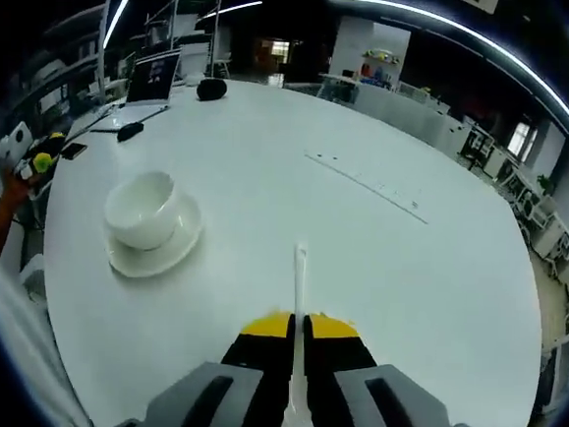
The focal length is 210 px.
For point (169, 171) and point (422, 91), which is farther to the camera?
point (422, 91)

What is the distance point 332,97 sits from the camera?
11.832 ft

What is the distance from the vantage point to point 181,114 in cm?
60.3

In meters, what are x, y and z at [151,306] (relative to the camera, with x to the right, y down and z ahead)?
(-0.145, 0.099, 0.174)

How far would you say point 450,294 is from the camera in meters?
0.212

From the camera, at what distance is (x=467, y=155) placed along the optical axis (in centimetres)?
310.4

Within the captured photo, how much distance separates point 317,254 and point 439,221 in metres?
0.280

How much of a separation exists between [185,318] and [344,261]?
0.648 ft

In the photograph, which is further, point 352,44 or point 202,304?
point 352,44

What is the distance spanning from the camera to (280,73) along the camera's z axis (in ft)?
15.117

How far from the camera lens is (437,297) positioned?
0.210 metres

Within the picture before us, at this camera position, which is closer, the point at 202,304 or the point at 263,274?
the point at 202,304

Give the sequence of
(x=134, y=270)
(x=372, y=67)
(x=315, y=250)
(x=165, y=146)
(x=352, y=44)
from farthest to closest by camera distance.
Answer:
1. (x=352, y=44)
2. (x=372, y=67)
3. (x=165, y=146)
4. (x=315, y=250)
5. (x=134, y=270)

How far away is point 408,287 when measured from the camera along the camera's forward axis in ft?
0.731

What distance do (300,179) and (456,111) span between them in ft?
17.166

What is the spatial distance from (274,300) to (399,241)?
0.681ft

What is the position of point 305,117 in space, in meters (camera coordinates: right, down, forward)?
(0.065, -0.323, 0.644)

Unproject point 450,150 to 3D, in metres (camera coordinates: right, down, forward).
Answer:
(2.811, -1.108, 2.586)

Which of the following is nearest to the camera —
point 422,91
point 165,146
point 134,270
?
point 134,270

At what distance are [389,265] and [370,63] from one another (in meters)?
3.954

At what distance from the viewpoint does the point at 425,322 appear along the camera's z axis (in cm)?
18.5

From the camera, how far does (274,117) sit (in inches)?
24.06

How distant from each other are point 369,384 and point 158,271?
0.221m
